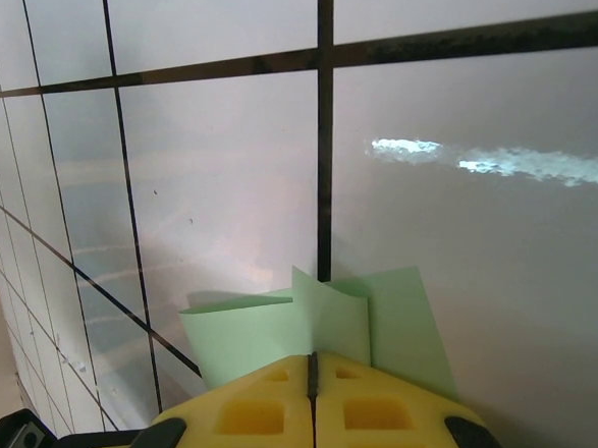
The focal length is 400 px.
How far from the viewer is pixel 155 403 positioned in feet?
0.614

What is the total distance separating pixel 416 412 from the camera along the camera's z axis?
6.4 cm

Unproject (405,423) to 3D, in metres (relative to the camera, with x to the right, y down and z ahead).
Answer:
(0.018, 0.033, 0.066)

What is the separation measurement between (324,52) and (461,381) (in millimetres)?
64

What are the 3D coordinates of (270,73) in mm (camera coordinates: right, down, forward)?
(-6, -32, 86)

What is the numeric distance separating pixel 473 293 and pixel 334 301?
0.099 ft

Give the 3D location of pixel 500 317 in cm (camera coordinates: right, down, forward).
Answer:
(3.1, 1.4, 6.1)

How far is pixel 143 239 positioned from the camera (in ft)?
0.509

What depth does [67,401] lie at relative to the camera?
0.357 metres

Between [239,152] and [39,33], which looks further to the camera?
[39,33]

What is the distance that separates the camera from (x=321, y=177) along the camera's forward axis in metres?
0.082

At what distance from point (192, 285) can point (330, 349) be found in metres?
0.062

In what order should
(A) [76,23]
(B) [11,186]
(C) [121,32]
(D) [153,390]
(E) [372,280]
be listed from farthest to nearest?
1. (B) [11,186]
2. (D) [153,390]
3. (A) [76,23]
4. (C) [121,32]
5. (E) [372,280]

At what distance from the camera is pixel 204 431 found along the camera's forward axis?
0.060m

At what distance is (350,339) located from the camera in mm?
84

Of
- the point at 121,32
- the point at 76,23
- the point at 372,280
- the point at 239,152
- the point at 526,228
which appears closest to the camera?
the point at 526,228

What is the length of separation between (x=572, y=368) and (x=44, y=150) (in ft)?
0.863

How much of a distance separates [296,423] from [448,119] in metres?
0.052

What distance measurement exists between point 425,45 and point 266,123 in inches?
1.58

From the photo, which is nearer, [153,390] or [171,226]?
[171,226]

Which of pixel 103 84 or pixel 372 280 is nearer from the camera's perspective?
pixel 372 280

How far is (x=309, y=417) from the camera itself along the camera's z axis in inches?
2.50

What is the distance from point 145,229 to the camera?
0.152 meters
